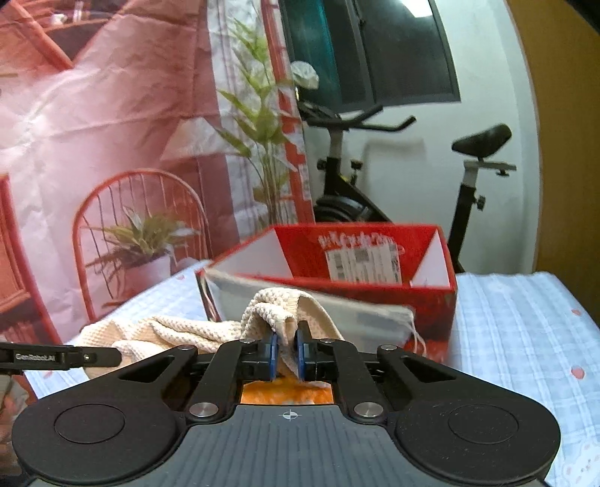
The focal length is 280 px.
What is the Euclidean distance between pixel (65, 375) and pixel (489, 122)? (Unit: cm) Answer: 157
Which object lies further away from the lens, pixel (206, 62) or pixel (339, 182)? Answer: pixel (339, 182)
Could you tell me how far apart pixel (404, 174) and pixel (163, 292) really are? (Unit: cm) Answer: 116
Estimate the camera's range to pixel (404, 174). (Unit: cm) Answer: 122
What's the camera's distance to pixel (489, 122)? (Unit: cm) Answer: 86
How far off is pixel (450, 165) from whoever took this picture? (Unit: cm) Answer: 106
